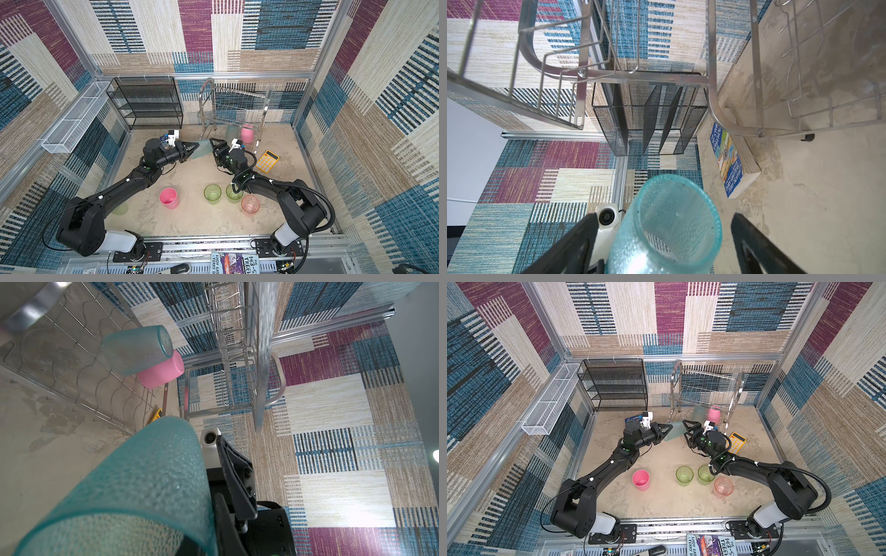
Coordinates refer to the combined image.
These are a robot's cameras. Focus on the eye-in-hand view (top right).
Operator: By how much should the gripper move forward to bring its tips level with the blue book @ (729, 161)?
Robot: 263 millimeters
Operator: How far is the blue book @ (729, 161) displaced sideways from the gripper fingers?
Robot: right 172 millimeters
